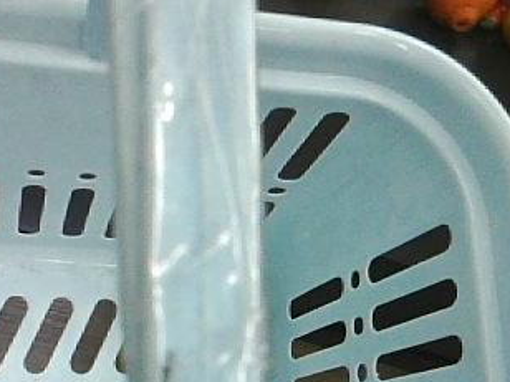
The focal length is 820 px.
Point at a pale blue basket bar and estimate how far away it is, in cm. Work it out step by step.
Location: (189, 278)
Edges: (122, 345), (263, 341)
Span in pixels = √((263 − 122)² + (345 − 341)²) = 141 px
Real span ≈ 1.4 cm
Distance from the camera = focal length × real span / span in pixels = 820 × 1.4 / 141 = 8.1 cm
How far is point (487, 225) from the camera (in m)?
0.221
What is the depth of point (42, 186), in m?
0.271
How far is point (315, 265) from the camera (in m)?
0.299
